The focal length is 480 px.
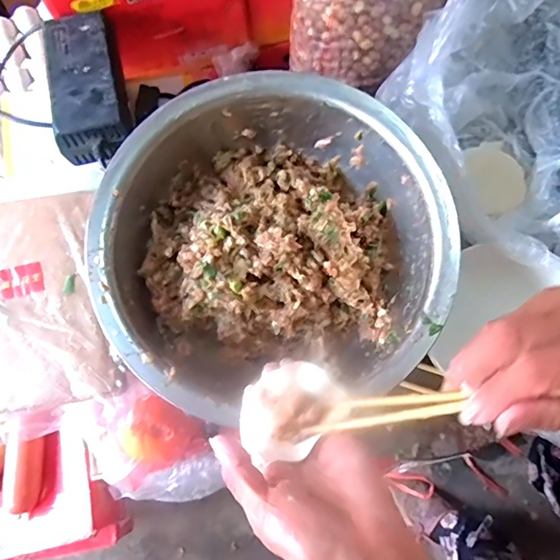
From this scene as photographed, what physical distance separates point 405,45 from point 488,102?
11.6 centimetres

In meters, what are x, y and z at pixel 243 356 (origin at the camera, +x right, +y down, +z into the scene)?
(-0.037, 0.076, 0.478)

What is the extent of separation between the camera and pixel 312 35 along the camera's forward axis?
1.778 feet

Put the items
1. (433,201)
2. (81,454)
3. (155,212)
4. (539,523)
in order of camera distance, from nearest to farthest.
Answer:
(433,201)
(155,212)
(81,454)
(539,523)

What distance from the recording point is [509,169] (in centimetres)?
53.5

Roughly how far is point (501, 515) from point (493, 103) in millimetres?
924

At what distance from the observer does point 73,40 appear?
0.531m

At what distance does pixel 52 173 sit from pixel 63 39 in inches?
5.78

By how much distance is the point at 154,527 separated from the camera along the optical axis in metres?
1.068

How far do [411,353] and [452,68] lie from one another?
0.349 meters

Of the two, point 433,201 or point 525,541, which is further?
point 525,541

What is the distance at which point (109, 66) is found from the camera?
0.514m

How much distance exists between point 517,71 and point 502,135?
69 mm

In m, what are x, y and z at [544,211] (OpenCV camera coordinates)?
(0.278, -0.072, 0.505)

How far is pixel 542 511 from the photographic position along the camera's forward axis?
1033 mm

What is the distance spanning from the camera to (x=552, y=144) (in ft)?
1.741

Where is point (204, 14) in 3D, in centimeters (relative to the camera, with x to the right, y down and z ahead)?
(-9.5, -33.5, 60.7)

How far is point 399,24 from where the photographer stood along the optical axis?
52.2 centimetres

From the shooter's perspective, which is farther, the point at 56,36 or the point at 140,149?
the point at 56,36

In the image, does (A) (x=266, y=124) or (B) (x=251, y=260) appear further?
(A) (x=266, y=124)

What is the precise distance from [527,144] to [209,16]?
41.8 centimetres

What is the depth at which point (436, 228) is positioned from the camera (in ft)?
1.404

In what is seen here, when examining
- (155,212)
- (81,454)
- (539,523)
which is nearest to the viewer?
(155,212)
